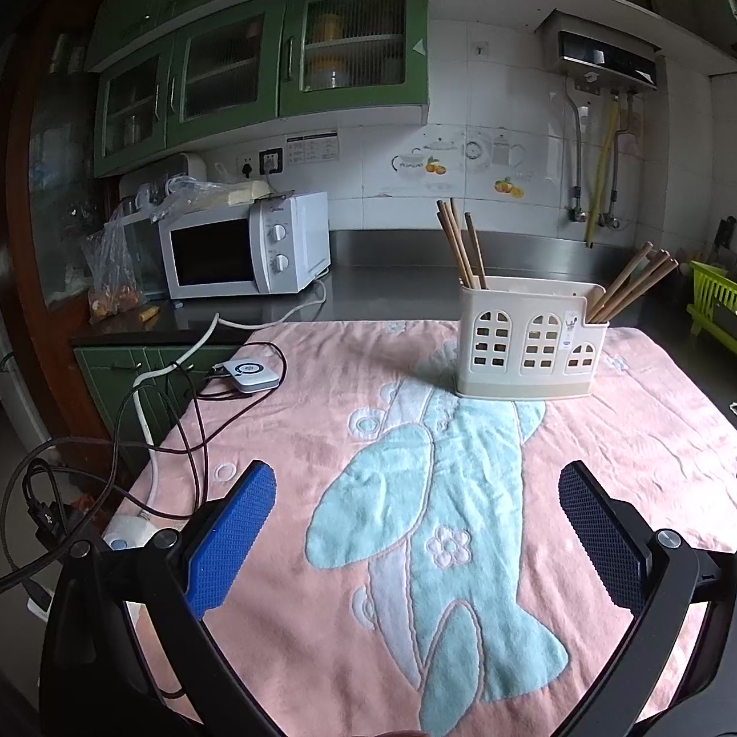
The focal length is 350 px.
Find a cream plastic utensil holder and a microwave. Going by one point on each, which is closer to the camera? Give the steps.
Cream plastic utensil holder: pixel (526, 341), depth ≈ 40.4 cm
Microwave: pixel (266, 246), depth ≈ 76.2 cm
Comparison: 40.4 < 76.2
Closer: cream plastic utensil holder
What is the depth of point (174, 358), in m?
0.717
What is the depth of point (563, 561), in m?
0.240
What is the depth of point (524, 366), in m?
0.421
